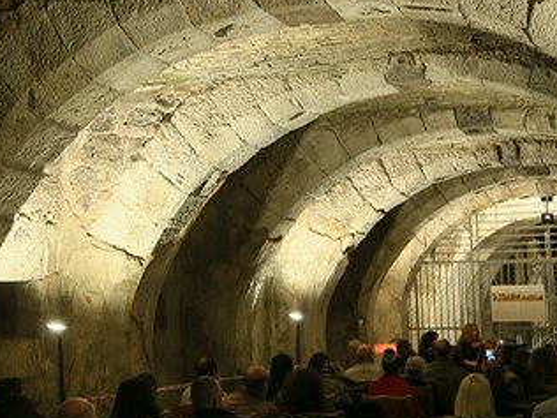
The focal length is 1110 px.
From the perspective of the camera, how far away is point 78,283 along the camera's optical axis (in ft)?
25.2

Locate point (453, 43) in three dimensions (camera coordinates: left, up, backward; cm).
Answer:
(-106, 101, -698)

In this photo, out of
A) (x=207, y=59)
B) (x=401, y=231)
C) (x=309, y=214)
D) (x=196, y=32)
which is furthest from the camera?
(x=401, y=231)

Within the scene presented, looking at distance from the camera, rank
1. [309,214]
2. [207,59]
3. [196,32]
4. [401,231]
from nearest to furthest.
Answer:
[196,32] → [207,59] → [309,214] → [401,231]

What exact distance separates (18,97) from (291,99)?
8.76 feet

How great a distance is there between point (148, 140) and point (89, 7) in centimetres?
222

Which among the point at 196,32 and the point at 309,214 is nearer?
the point at 196,32

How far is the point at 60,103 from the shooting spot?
5.55 metres

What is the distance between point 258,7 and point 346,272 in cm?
969

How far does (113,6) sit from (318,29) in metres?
1.58

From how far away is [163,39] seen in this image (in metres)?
5.48

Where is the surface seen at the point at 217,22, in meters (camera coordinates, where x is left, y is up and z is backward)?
(0.30, 0.92, -5.48)

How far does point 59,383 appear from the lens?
7.52 meters

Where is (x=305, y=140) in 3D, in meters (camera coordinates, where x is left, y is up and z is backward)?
(-0.23, 0.59, -9.65)

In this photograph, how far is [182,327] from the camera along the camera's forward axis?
10203mm

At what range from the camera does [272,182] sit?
9.80 m

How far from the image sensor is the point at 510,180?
14299 mm

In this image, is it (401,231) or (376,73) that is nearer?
(376,73)

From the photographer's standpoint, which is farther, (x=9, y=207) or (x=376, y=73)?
(x=376, y=73)

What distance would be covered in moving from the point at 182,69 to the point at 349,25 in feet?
4.02

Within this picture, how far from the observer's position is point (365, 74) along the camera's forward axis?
755cm

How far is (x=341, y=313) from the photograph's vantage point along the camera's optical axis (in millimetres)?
14928

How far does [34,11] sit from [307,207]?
18.9 ft
